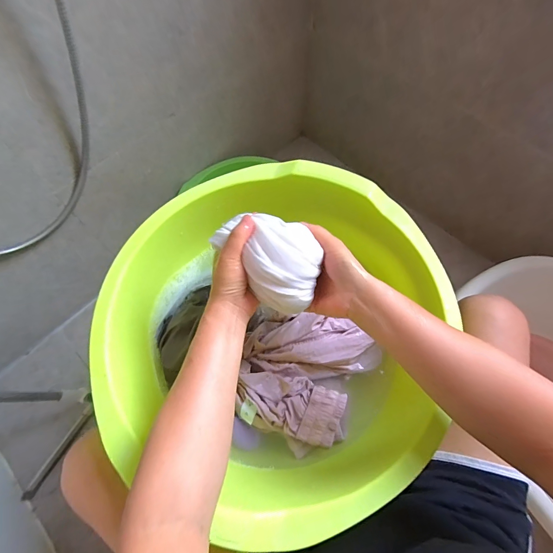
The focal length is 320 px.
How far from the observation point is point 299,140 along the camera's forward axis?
1088 millimetres

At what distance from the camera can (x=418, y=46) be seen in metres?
0.690

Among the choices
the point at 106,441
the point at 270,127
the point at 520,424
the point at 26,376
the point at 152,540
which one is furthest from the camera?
the point at 270,127

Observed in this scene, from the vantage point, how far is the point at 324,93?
0.940m

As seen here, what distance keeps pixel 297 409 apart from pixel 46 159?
0.623 meters

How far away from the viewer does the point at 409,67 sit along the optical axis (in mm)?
729

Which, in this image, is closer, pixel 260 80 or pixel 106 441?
pixel 106 441

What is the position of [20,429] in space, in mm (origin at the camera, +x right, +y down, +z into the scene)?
(-637, 381, 784)

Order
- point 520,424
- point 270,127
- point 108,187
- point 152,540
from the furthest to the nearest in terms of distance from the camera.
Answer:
1. point 270,127
2. point 108,187
3. point 520,424
4. point 152,540

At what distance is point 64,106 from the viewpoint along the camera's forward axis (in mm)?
547

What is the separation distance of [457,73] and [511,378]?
0.683m

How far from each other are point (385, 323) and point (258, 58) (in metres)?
0.776

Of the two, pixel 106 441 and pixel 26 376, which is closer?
pixel 106 441

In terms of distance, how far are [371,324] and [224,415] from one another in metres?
0.175

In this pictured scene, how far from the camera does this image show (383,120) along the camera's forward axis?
865mm

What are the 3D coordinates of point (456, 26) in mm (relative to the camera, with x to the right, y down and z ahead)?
(353, -491, 619)

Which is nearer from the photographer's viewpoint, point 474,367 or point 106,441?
point 474,367

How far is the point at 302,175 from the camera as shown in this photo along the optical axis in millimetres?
458

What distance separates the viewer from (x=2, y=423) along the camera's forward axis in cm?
78.9

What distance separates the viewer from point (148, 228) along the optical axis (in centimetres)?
43.9

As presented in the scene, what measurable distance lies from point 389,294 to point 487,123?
0.611 m

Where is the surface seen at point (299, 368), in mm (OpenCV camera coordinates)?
(33, 133, 457)

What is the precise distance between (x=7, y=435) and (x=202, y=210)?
2.600 ft
